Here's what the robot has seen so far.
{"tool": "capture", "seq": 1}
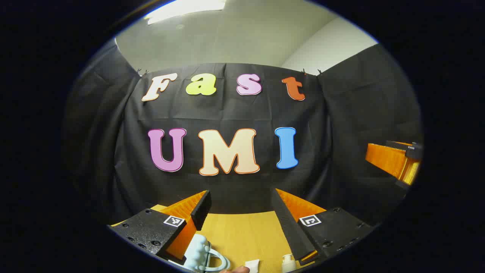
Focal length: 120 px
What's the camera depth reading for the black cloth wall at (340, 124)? roughly 75.4cm
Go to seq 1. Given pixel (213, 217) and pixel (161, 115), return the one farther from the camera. pixel (161, 115)
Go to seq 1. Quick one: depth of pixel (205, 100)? roughly 75.0cm
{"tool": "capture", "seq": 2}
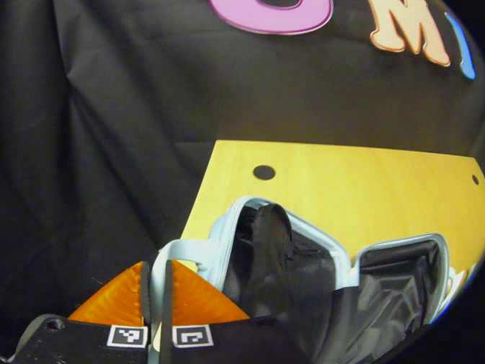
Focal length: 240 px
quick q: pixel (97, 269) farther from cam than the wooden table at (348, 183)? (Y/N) Y
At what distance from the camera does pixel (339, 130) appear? roughly 58.1cm
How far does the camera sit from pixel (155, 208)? roughly 80.3cm
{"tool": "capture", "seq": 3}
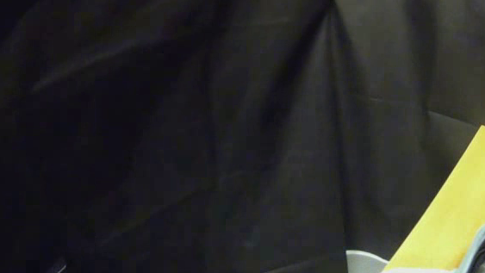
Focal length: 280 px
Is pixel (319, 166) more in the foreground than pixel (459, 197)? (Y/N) N
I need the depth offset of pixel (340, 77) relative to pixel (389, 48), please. roughly 8.9cm
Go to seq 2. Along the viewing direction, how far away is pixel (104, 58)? roughly 41.2cm
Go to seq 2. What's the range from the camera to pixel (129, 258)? roughly 76.6cm
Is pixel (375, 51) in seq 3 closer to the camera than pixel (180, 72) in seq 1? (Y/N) Y
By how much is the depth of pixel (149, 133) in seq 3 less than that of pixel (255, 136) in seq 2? 11.9cm
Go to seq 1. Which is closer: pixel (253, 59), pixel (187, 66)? pixel (187, 66)
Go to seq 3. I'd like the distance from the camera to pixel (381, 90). roughly 56.2cm
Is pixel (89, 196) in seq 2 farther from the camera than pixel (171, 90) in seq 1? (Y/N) N
